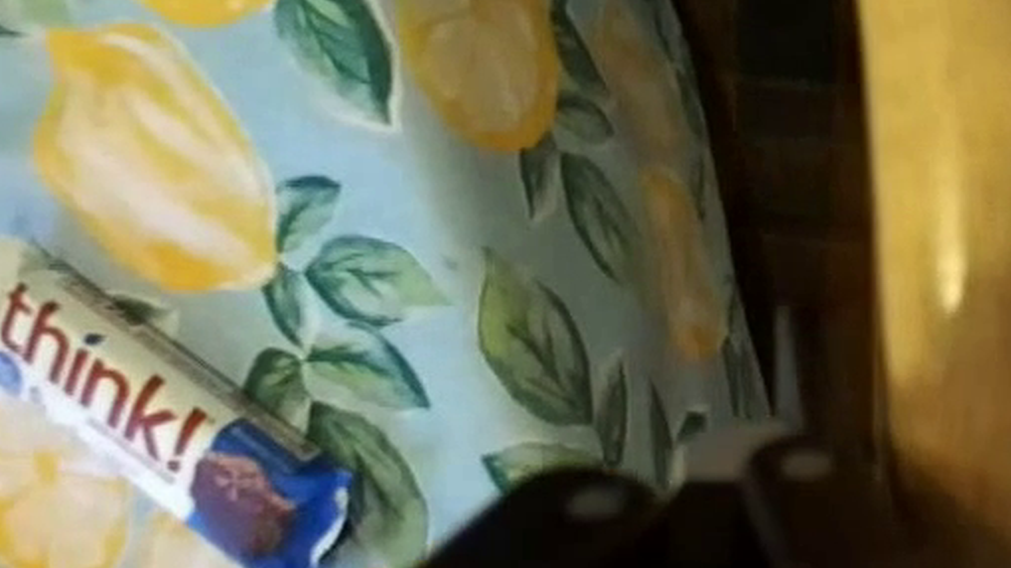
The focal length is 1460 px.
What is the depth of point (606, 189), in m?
0.455
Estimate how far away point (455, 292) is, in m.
0.383
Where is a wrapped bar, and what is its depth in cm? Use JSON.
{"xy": [165, 416], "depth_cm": 40.5}
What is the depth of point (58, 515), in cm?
45.8
